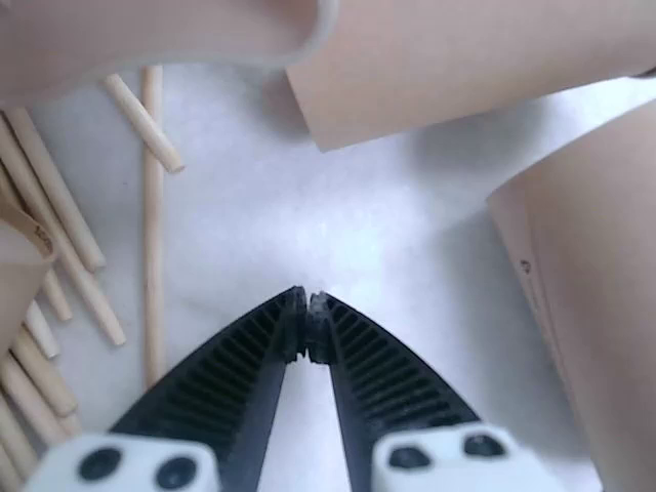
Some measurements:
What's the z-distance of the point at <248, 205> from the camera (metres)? 0.161 metres
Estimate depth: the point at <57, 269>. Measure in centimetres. 15.2 centimetres
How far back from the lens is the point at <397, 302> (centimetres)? 16.5 centimetres
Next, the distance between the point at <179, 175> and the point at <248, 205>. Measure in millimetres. 25 millimetres
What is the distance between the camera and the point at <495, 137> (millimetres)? 170 millimetres
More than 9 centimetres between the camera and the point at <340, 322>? yes
